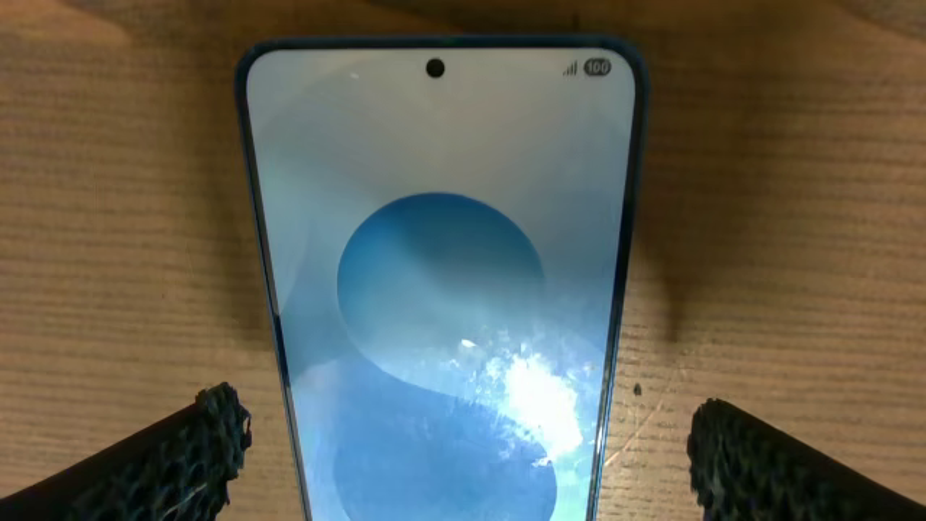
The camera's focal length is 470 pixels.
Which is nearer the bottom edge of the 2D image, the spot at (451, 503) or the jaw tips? The spot at (451, 503).
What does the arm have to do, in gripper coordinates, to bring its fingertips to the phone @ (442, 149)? Left 0.4 centimeters, up 5.2 centimeters and forward 1.8 centimeters.
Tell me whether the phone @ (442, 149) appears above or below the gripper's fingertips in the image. Above.
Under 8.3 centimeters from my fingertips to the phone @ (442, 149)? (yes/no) Yes.
